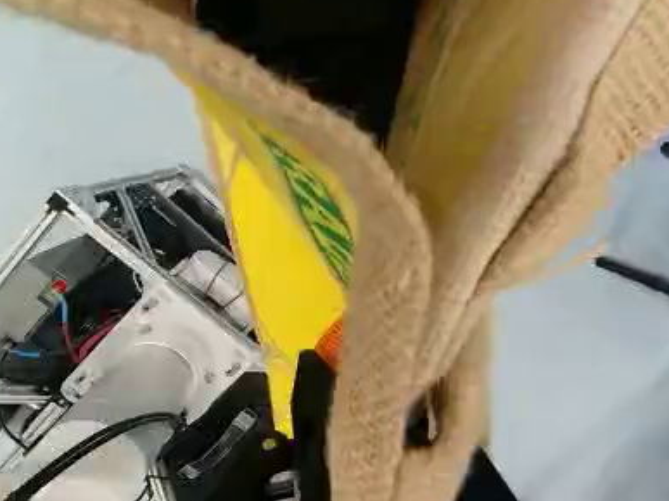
deeper object, the surface at (x=66, y=315) vs the surface at (x=49, y=64) = surface at (x=49, y=64)
the surface at (x=521, y=368) range from camera (mm) = 1303
sensor-to-surface at (x=191, y=389) distance (mm) = 631
less depth (the surface at (x=144, y=342) vs the surface at (x=26, y=211)) = surface at (x=144, y=342)
range to the surface at (x=509, y=384) (mm) = 1316
the surface at (x=49, y=64) to the surface at (x=191, y=389) dist (mm) = 950
